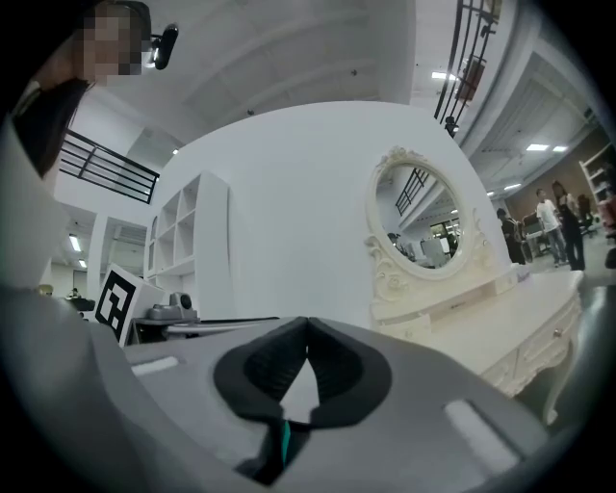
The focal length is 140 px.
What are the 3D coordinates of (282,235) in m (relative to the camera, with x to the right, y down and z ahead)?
(-0.155, -0.065, 0.832)

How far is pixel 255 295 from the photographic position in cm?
81.5

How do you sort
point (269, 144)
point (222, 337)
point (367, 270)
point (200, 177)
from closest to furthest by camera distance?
point (222, 337) → point (367, 270) → point (200, 177) → point (269, 144)

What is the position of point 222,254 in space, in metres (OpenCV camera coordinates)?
(-0.572, 0.053, 0.877)

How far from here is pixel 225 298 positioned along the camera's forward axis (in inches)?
31.67

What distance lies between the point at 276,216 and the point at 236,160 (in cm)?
79.8

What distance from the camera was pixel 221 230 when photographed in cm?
91.8

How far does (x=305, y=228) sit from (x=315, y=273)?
253mm

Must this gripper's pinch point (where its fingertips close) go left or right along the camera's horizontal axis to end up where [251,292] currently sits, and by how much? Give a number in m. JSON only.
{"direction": "left", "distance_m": 0.343}

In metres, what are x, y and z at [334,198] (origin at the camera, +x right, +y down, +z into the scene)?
(0.140, -0.266, 0.778)

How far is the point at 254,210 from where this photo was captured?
934 millimetres

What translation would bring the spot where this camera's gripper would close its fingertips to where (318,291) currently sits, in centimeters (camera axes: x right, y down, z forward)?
(5.2, 17.3, 60.8)

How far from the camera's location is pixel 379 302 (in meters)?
0.586

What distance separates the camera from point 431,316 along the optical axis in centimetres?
44.6

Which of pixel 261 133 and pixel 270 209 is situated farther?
pixel 261 133

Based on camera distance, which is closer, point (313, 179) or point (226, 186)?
point (313, 179)

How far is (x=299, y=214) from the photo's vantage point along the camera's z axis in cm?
82.4

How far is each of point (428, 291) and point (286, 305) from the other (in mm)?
704

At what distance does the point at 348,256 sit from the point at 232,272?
2.440 ft

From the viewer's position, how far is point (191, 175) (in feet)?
4.519

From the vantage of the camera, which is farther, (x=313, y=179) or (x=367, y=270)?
(x=313, y=179)

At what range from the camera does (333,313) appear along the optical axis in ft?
2.206

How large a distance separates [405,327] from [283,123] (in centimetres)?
159.9

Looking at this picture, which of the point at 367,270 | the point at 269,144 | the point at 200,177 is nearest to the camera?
the point at 367,270

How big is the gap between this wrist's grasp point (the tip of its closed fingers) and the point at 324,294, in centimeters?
62.9

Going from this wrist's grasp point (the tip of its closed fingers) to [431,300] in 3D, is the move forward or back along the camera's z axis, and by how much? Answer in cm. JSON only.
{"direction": "forward", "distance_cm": 32.3}

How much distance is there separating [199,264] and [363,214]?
3.044 feet
